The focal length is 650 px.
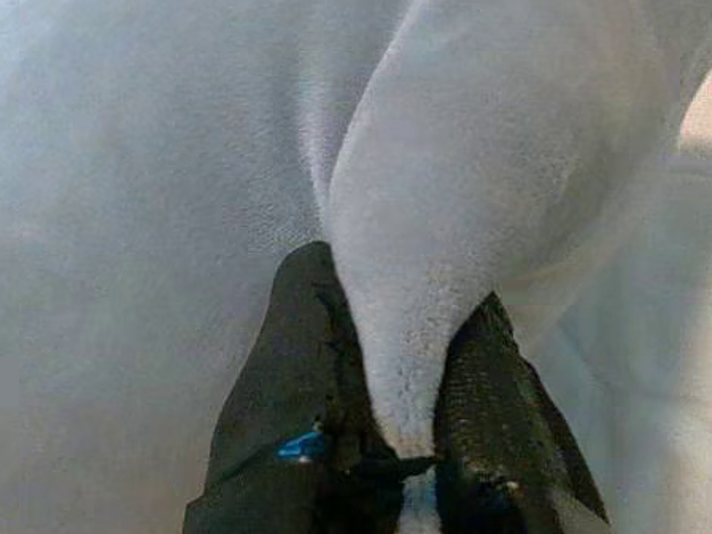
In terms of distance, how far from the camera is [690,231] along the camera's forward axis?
30.8cm

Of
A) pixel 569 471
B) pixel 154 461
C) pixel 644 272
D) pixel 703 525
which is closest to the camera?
pixel 569 471

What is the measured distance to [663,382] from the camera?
0.268 metres

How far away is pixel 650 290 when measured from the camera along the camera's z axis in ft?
0.970

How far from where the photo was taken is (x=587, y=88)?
0.357ft

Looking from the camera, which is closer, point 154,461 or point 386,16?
point 154,461

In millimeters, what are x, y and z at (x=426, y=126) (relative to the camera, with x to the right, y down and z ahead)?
(10, -20, 90)

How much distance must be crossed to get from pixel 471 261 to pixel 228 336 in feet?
0.132

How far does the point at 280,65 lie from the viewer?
0.371ft

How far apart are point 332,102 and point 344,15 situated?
0.020 meters

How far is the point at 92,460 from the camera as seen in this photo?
0.090m

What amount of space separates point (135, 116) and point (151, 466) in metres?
0.060

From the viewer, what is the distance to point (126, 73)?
0.378ft

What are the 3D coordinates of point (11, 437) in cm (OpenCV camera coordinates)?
(-4.9, 2.4, 9.0)

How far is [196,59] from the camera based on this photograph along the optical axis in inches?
4.53

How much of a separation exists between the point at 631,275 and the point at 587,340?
40mm

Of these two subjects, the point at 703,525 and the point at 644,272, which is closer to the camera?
the point at 703,525

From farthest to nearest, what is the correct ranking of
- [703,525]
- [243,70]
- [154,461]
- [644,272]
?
[644,272], [703,525], [243,70], [154,461]

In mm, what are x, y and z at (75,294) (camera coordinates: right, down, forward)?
(-44, 4, 100)

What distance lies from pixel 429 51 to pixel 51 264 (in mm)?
70

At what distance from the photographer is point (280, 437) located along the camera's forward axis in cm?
6.4

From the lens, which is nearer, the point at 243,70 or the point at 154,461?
the point at 154,461
